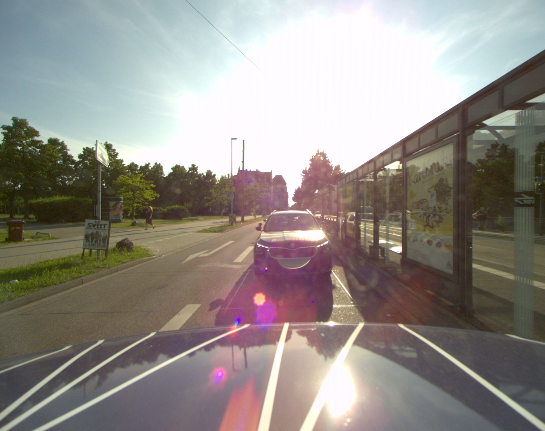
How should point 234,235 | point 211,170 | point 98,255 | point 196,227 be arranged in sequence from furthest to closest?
point 211,170 > point 196,227 > point 234,235 > point 98,255

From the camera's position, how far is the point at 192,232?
1628cm

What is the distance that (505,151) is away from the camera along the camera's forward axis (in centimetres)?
362

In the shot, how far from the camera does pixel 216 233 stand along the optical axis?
16804 mm

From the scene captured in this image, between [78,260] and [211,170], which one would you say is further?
[211,170]

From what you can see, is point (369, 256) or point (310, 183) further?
point (310, 183)

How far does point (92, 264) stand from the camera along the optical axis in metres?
6.76

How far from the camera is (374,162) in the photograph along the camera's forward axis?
5901 millimetres

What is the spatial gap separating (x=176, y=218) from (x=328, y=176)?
27448mm

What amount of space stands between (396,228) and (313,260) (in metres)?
19.8

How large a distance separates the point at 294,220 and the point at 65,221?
1132 inches

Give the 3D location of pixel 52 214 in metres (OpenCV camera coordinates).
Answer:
(-22.18, -0.10, 24.10)

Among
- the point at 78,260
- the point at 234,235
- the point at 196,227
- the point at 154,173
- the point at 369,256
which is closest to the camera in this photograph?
the point at 369,256

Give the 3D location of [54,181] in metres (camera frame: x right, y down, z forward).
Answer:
(-32.34, -5.16, 35.54)

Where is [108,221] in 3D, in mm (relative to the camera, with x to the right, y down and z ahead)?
(-15468, 550, 22329)

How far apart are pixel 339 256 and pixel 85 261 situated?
7.92 meters

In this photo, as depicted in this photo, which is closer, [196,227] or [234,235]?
[234,235]

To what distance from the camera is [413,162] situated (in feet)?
11.5

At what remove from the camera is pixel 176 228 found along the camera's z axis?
19.1 m

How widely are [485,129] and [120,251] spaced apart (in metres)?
9.94

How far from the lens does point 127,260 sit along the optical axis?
753 centimetres

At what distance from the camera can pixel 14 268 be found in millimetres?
6616

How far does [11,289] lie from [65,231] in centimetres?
1452
